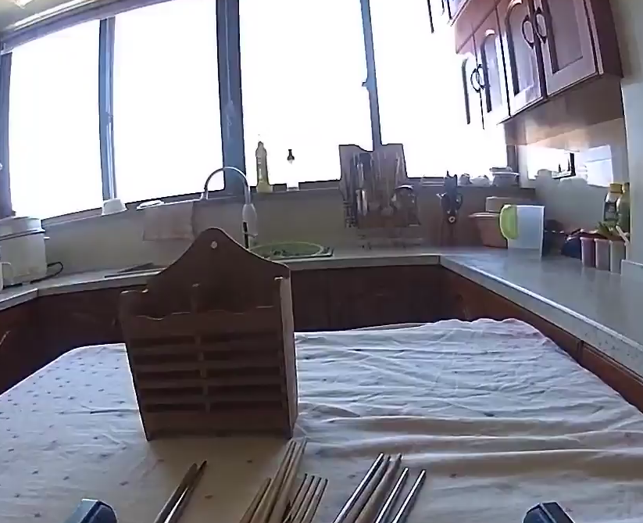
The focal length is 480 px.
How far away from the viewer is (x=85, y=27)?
2.21 metres

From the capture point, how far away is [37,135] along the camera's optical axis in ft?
7.42

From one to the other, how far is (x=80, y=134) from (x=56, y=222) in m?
0.49

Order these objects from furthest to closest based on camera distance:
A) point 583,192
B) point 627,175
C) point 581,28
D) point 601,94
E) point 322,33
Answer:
point 322,33
point 583,192
point 627,175
point 601,94
point 581,28

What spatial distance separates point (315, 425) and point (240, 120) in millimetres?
2024

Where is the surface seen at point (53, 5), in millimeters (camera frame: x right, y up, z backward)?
(-1461, 1541, -2147)

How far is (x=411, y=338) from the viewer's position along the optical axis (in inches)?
26.99

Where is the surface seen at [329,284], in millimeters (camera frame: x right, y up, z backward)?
(25, -74, -1532)

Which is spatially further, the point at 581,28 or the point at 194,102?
the point at 194,102

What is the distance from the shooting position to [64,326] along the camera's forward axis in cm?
157.3

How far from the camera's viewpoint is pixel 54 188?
2.29 meters

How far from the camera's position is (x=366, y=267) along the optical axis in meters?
1.52

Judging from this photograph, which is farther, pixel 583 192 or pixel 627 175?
pixel 583 192

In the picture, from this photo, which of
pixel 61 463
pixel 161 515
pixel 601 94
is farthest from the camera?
pixel 601 94

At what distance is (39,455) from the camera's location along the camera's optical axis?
14.45 inches

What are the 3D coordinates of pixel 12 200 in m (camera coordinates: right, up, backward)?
(-1.702, 0.428, -2.286)

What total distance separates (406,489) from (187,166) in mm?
2189

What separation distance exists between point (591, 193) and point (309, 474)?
151.9 centimetres

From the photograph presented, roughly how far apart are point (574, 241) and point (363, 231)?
0.82m

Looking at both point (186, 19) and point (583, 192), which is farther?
point (186, 19)

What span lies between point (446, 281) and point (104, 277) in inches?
45.62

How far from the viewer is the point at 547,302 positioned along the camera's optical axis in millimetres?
679

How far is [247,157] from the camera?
223.8 cm
